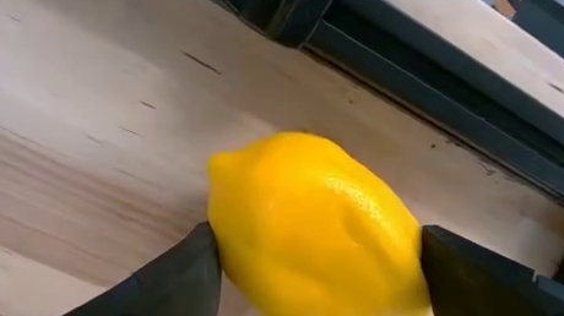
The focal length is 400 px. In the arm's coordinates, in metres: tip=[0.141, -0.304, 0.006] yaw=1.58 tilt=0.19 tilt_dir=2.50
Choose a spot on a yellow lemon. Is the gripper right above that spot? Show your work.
Yellow lemon: pixel (314, 238)
Spot straight below the gripper: (333, 243)
Error right in the image: about -0.008 m
Error up in the image: about 0.007 m
Image right, in the arm's axes = (cos(yaw), sin(yaw)) = (cos(1.58), sin(1.58)) = (-0.009, 1.000)
Image up, in the arm's axes = (-sin(yaw), cos(yaw)) = (-1.000, -0.009)
Move = error right * image right + error up * image up = -0.008 * (-0.009, 1.000) + 0.007 * (-1.000, -0.009) = (-0.007, -0.008) m
New position = tip + move = (0.141, -0.304) + (-0.007, -0.008) = (0.134, -0.312) m
Distance to move = sqrt((-0.007)^2 + (-0.008)^2) = 0.011 m
Lined up (within 0.02 m)? 0.011 < 0.02, so yes
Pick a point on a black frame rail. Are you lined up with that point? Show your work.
Black frame rail: pixel (468, 99)
Spot straight below the gripper: (333, 243)
Error right in the image: about 0.041 m
Error up in the image: about 0.039 m
Image right, in the arm's axes = (cos(yaw), sin(yaw)) = (cos(1.58), sin(1.58)) = (-0.009, 1.000)
Image up, in the arm's axes = (-sin(yaw), cos(yaw)) = (-1.000, -0.009)
Move = error right * image right + error up * image up = 0.041 * (-0.009, 1.000) + 0.039 * (-1.000, -0.009) = (-0.039, 0.041) m
New position = tip + move = (0.141, -0.304) + (-0.039, 0.041) = (0.102, -0.263) m
Distance to move = sqrt((-0.039)^2 + 0.041^2) = 0.057 m
Lined up (within 0.02 m)? 0.057 >= 0.02, so no
